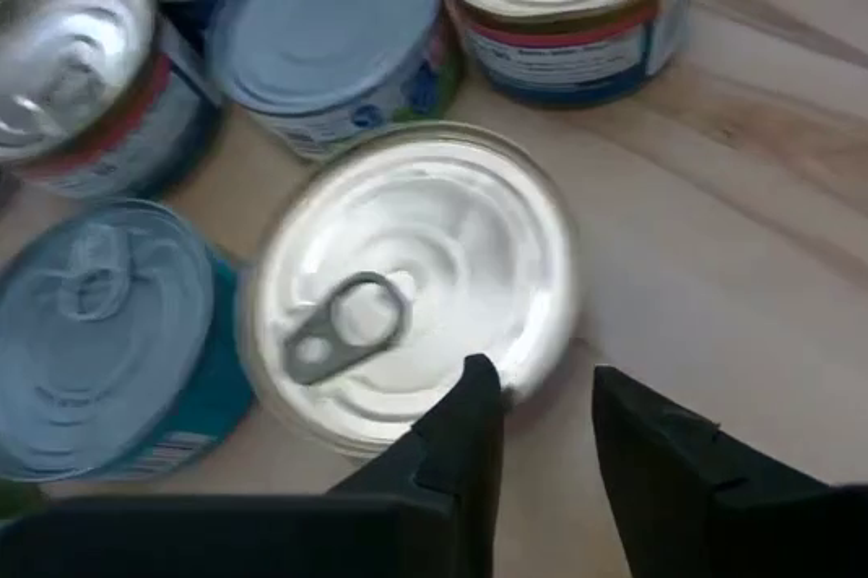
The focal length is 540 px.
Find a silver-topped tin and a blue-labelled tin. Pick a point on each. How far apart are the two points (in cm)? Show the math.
Silver-topped tin: at (428, 211), depth: about 13.0 cm
Blue-labelled tin: at (112, 392), depth: about 14.9 cm
Difference across the image: about 10.3 cm
Depth difference = 14.9 - 13.0 = 1.9 cm
Straight-line distance = sqrt(difference across the image^2 + depth difference^2) = sqrt(10.3^2 + 1.9^2) = 10.5 cm
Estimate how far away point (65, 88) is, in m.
0.189
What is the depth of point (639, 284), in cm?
16.0
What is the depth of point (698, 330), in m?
0.152
